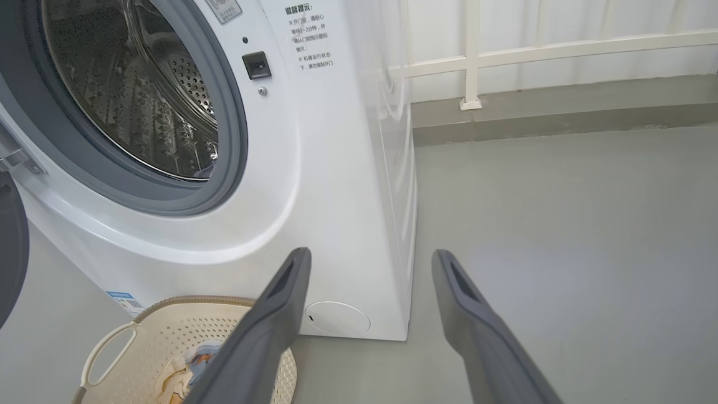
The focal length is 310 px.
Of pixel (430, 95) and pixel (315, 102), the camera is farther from pixel (430, 95).
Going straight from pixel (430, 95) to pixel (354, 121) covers 0.966 metres.
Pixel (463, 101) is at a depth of 1.076 metres.
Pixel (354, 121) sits 0.277 metres from the camera.
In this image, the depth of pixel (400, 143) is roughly 0.481 metres.
